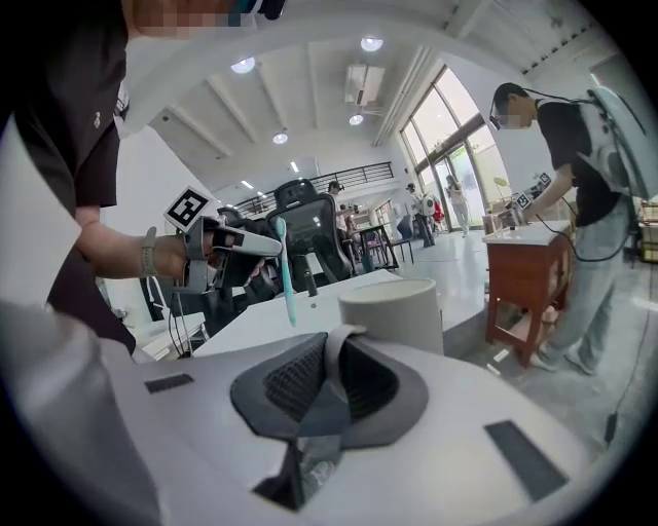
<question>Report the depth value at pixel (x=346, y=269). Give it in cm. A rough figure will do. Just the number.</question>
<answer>111</answer>
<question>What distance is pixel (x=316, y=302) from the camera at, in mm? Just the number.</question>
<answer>573</answer>
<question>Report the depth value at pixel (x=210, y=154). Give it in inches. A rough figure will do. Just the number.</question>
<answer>169</answer>
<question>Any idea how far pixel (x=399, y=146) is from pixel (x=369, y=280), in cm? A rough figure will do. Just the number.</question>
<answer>640</answer>
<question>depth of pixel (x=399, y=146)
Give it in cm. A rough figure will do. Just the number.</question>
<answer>479</answer>
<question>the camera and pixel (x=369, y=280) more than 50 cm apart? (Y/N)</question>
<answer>Y</answer>
